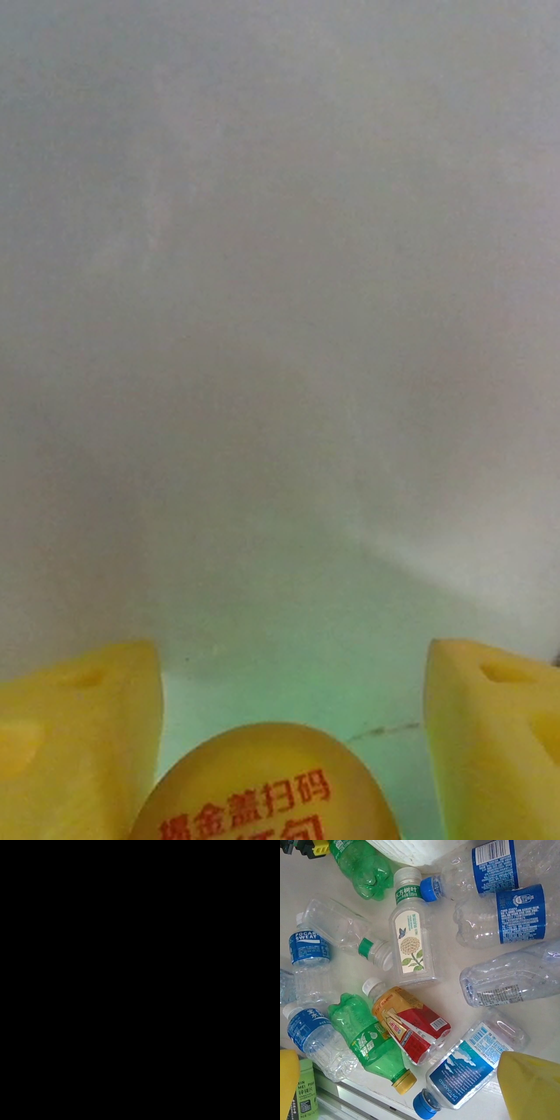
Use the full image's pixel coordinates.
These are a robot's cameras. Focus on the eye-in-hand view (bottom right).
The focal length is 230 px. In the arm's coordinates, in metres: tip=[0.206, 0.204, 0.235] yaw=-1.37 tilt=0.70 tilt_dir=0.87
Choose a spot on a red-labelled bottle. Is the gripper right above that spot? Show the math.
Red-labelled bottle: at (410, 1024)
Going straight down, the gripper lands at: (475, 1018)
Error right in the image ≈ -0.069 m
Error up in the image ≈ -0.008 m
Image right, in the arm's axes = (cos(yaw), sin(yaw)) = (cos(-1.37), sin(-1.37)) = (0.199, -0.980)
Image up, in the arm's axes = (-sin(yaw), cos(yaw)) = (0.980, 0.199)
Move = error right · image right + error up · image up = -0.069 · (0.199, -0.980) + (-0.008) · (0.980, 0.199) = (-0.022, 0.066) m
New position = tip + move = (0.206, 0.204) + (-0.022, 0.066) = (0.184, 0.270) m
Length of the move = √((-0.022)² + 0.066²) = 0.070 m
Lined up (within 0.02 m)? 0.070 ≥ 0.02, so no
